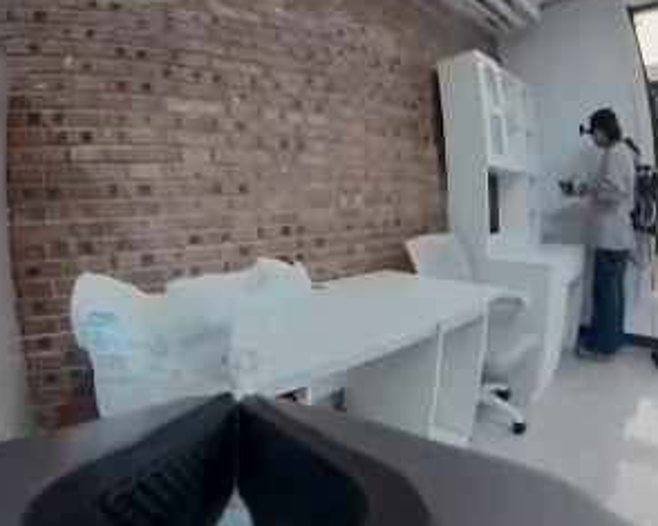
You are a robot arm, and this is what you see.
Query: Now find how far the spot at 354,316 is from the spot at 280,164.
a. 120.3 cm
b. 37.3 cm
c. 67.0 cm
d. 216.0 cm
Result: c.
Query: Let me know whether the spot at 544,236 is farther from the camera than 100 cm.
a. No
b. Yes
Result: b.
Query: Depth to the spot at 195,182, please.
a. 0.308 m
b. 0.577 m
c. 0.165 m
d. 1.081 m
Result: d.
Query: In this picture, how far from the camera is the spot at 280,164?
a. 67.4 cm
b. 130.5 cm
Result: b.
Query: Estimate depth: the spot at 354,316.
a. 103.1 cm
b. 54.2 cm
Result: a.
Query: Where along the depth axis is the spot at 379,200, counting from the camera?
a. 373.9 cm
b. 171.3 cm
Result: b.
